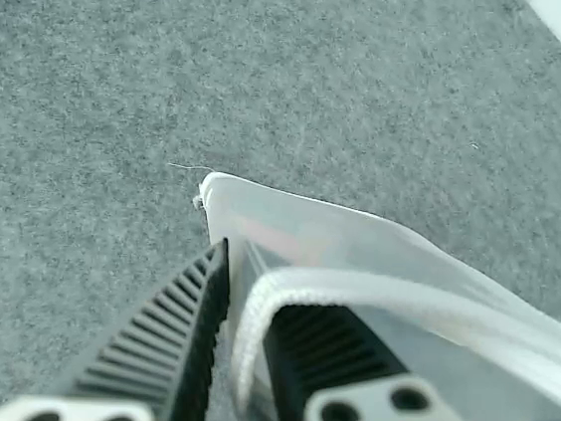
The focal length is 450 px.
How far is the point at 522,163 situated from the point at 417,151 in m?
0.092

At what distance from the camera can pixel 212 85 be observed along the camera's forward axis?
0.322 meters

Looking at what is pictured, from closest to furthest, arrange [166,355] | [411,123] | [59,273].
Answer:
[166,355], [59,273], [411,123]

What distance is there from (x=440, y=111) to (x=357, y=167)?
0.290 feet

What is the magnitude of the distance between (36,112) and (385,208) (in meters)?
0.246

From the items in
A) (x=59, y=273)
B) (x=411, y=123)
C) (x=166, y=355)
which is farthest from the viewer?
(x=411, y=123)

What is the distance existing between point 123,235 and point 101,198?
0.089 feet

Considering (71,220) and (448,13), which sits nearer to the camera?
(71,220)

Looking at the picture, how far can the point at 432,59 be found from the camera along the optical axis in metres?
0.370

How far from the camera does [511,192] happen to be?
35.8 cm

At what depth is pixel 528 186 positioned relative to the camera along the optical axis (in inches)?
14.26

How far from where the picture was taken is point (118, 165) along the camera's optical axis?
0.953 feet

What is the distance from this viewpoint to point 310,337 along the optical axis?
97mm

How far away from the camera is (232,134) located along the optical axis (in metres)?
0.317

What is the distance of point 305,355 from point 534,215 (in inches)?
12.99

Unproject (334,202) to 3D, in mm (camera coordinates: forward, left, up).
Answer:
(325, -39, 6)

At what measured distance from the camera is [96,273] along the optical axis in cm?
27.2

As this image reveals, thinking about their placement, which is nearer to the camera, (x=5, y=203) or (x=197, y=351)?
(x=197, y=351)

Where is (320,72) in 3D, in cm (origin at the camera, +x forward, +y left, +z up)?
(34.6, -3.1, 10.7)

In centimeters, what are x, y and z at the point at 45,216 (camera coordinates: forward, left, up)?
(27.2, 14.2, -0.4)

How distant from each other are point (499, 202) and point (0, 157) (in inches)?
13.93

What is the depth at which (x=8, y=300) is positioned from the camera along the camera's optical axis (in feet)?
0.842

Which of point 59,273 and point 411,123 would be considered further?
point 411,123
